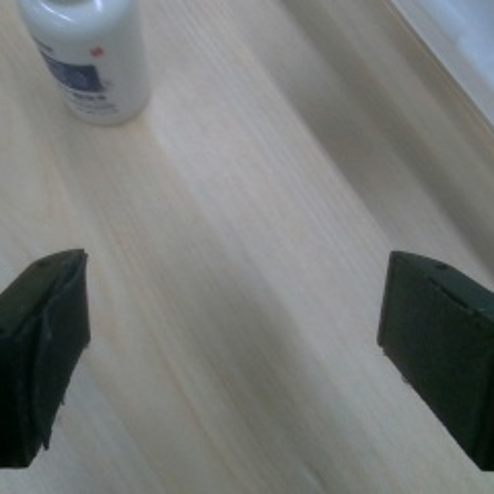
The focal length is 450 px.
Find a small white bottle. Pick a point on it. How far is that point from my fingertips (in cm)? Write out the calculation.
Where the fingertips would meet: at (228, 272), depth: about 11.2 cm
Small white bottle: at (85, 31), depth: about 11.0 cm
Forward = object depth - fingertip depth = 11.0 - 11.2 = -0.2 cm
Right of the fingertips: about -3.5 cm
Down from the fingertips: about -5.9 cm
Straight-line distance = sqrt(forward^2 + right^2 + down^2) = sqrt((-0.2)^2 + (-3.5)^2 + (-5.9)^2) = 6.9 cm
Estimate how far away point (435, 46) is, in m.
0.165
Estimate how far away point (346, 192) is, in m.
0.154
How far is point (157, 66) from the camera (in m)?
0.162
